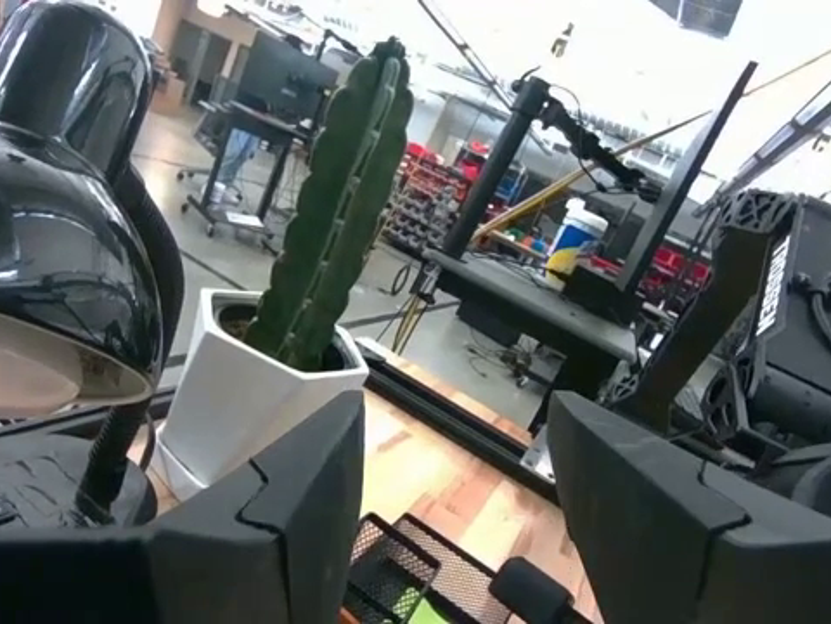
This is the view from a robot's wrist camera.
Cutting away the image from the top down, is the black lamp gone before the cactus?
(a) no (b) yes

a

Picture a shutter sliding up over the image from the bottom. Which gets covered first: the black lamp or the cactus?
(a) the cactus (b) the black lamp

b

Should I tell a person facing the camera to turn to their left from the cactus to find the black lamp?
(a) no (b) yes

a

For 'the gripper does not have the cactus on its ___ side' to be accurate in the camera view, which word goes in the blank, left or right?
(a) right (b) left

a

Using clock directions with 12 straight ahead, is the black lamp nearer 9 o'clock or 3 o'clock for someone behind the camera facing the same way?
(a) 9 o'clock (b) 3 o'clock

a

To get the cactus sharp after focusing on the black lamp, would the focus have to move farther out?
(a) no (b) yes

b

